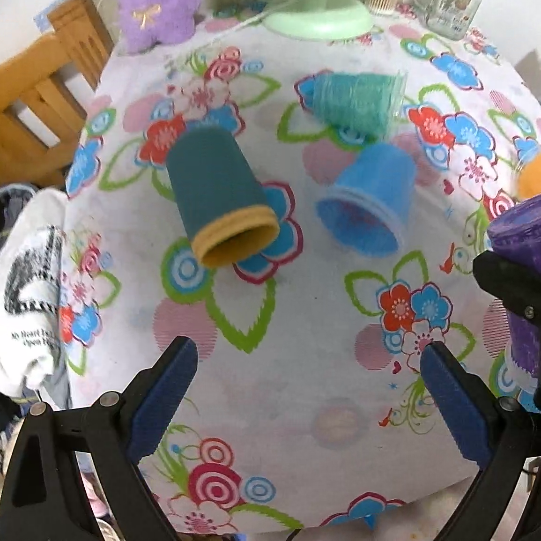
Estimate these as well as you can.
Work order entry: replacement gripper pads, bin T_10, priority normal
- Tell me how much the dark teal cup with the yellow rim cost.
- Can't tell from the photo.
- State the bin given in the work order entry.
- The bin given is T_10.
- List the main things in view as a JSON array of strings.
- ["dark teal cup with yellow rim", "blue cup", "translucent green cup", "floral tablecloth", "purple object with a gold bow", "pale green round base", "clear glass container", "wooden chair", "white cloth with black print", "black gripper jaws"]
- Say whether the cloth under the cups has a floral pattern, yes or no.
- Yes, it does.
- What gripper opening do I need for the blue cup at (370, 199)? Tell me briefly.
- Best guess: 5.8 centimeters.
- which of the blue cup at (370, 199) and the flowered tablecloth at (304, 330) does the camera see from farther away
Tell me briefly.
- The flowered tablecloth is the more distant one.
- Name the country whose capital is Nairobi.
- Nairobi is the capital of Kenya.
